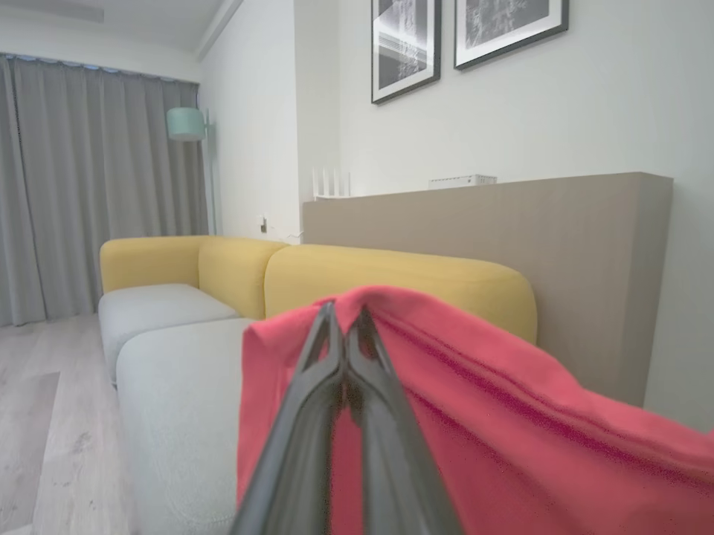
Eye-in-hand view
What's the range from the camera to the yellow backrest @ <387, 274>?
103 cm
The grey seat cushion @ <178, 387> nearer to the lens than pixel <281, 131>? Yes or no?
Yes
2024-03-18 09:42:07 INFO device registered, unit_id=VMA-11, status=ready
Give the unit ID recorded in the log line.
VMA-11
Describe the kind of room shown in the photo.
It looks like a living room with pale walls and a wood-look floor.
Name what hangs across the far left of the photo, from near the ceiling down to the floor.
It is a long grey curtain.
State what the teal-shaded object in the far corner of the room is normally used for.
Lighting the room
